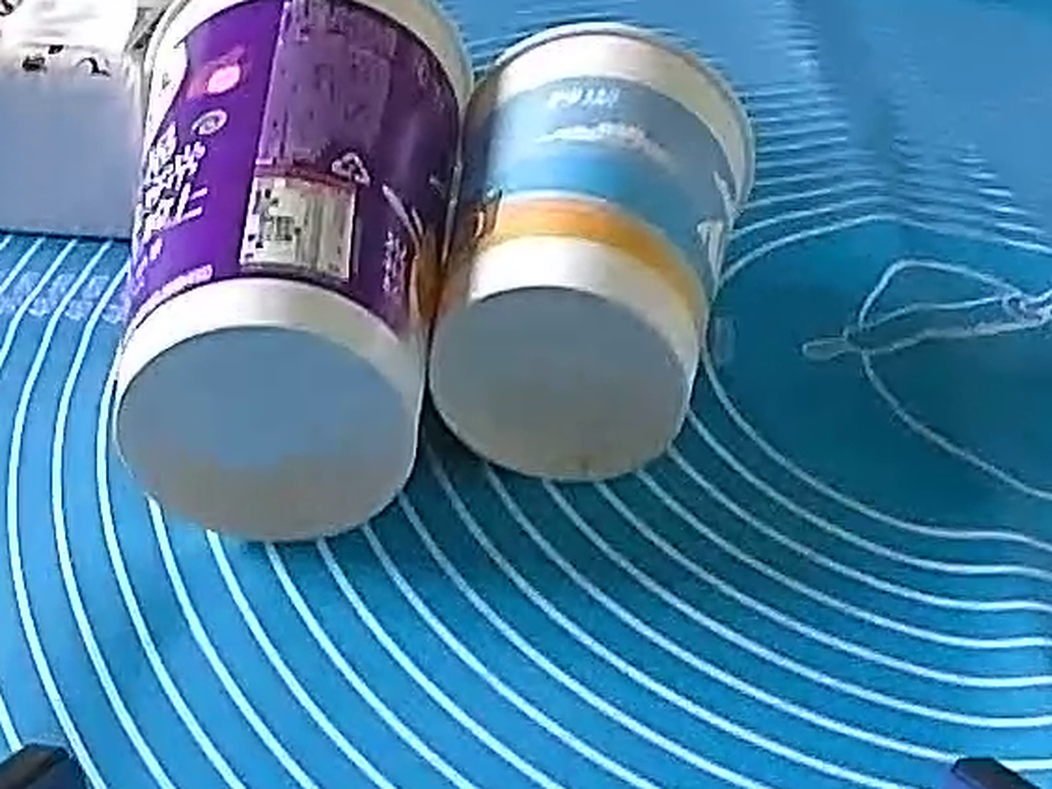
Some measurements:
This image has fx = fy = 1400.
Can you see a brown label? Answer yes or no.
no
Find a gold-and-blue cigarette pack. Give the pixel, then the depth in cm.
no gold-and-blue cigarette pack in view
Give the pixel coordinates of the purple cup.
290,260
